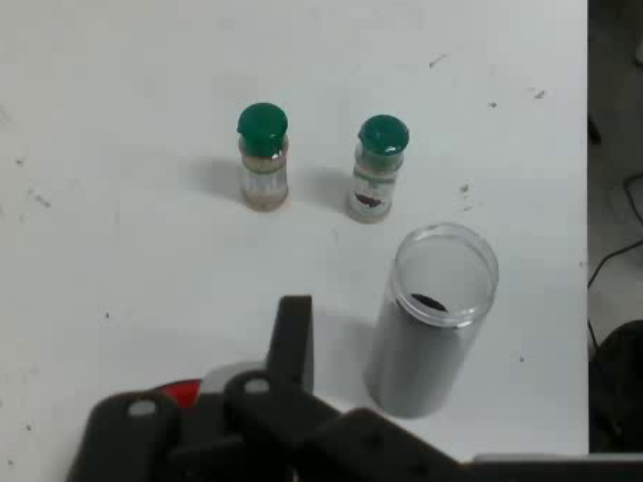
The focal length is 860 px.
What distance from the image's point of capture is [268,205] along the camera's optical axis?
0.710 m

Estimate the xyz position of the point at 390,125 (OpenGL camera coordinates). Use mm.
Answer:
(51, 87, -643)

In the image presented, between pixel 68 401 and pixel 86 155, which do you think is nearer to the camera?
pixel 68 401

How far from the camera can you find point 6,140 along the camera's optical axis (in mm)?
740

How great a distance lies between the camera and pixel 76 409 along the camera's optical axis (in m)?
0.631

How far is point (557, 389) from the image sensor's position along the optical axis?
2.147 feet

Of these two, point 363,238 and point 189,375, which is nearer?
point 189,375

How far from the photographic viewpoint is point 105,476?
0.380ft

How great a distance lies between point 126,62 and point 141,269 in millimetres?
212

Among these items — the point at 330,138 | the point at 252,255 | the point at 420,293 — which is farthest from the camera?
the point at 330,138

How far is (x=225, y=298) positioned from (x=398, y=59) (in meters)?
0.290

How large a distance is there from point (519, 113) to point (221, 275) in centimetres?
31.1

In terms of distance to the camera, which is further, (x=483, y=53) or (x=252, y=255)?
(x=483, y=53)

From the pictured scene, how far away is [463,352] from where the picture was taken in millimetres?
546

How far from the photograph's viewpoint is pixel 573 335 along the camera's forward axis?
677 millimetres

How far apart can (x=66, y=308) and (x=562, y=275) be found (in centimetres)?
39.1

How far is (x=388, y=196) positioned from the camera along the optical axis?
2.271ft

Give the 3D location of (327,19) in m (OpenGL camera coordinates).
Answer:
(0.006, 0.213, -0.827)

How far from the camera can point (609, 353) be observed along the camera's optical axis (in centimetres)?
109.8

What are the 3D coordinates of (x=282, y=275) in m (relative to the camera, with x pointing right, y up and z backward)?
(-0.031, -0.027, -0.691)

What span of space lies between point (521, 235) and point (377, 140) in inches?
6.60

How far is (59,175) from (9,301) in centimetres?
11.6

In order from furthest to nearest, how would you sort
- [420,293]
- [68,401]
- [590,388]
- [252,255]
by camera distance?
[590,388] > [252,255] > [68,401] > [420,293]
